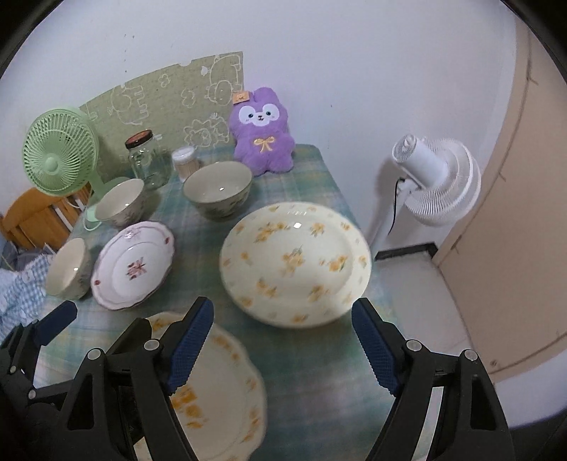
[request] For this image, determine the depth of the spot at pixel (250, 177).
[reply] 35.3 centimeters
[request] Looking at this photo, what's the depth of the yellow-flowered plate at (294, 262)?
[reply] 32.0 centimeters
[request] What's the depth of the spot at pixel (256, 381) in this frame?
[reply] 18.5 centimeters
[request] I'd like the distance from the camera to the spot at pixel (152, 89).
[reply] 37.8 centimeters
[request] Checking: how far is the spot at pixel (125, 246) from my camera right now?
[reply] 33.4 centimeters
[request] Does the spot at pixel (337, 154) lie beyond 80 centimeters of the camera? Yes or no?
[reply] no
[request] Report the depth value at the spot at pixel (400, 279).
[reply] 111.2 centimeters
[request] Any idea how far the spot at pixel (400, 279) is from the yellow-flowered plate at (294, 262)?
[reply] 104.6 centimeters
